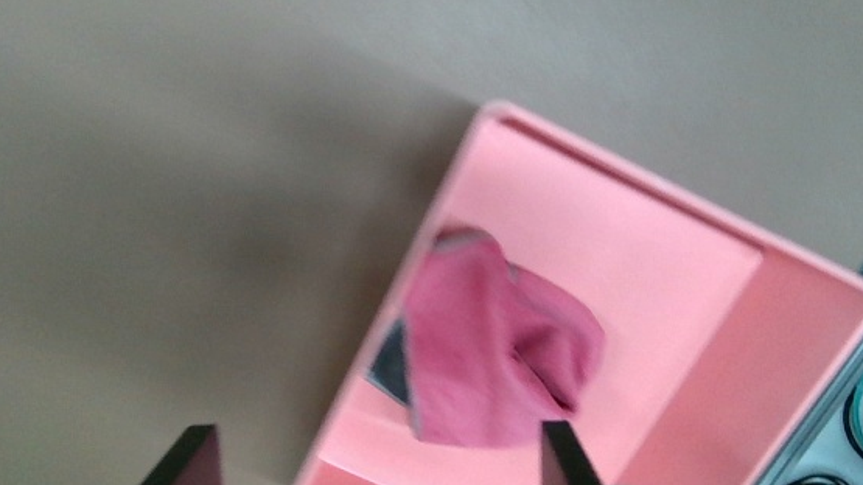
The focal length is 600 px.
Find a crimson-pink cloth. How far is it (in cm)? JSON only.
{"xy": [503, 347], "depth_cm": 38.2}
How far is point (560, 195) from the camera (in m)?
0.411
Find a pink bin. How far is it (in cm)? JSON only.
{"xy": [731, 324], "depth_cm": 42.1}
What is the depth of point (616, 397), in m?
0.448
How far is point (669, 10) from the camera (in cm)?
38.3
